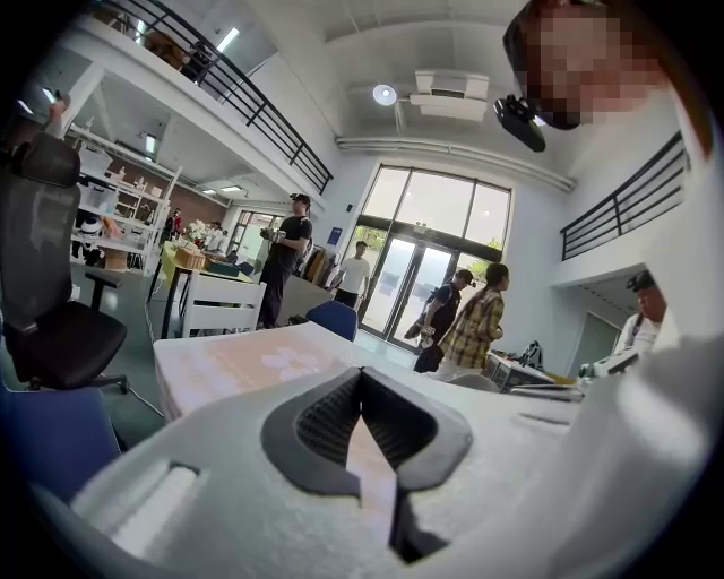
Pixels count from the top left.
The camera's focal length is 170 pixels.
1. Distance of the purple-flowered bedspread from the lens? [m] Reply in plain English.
I'd need a view that shows the purple-flowered bedspread, and this one doesn't.
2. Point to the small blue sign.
(335,235)
